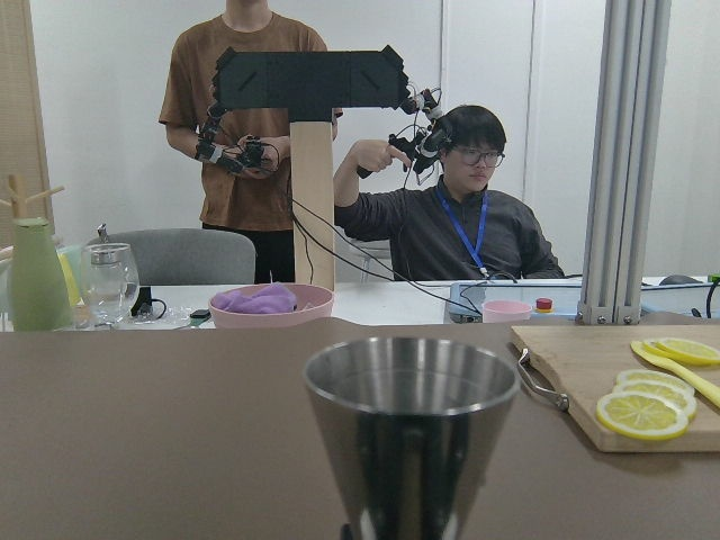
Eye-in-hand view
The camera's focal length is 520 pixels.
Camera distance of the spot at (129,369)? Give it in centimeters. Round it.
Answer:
53 cm.
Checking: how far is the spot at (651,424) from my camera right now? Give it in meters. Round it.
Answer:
0.36 m from the camera.
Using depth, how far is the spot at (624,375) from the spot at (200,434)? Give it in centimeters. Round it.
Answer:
Around 35 cm.
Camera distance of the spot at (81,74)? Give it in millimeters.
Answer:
Its depth is about 2317 mm.
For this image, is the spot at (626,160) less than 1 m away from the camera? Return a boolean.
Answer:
True
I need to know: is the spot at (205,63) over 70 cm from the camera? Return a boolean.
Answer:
True
